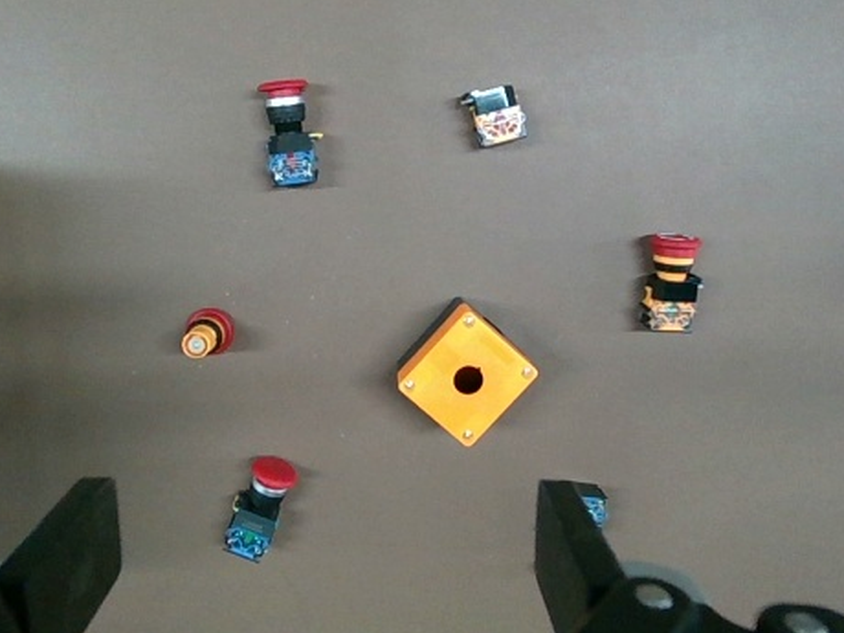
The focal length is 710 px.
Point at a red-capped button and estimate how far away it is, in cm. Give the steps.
Location: (274, 472)
Edges: (252, 474), (298, 474)
Span in pixels = 298 - 252 = 46 px
Actual span: about 3.8 cm
Depth = focal length * actual span / span in pixels = 710 * 3.8 / 46 = 58.7 cm
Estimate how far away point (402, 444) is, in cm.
59.0
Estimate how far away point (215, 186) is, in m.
0.56
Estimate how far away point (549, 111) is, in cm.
55.4
